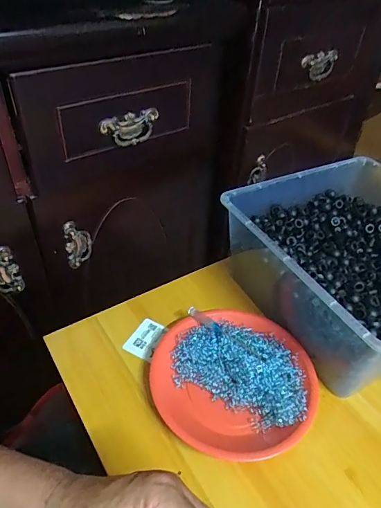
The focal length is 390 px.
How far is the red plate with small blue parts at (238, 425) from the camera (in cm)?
47.8
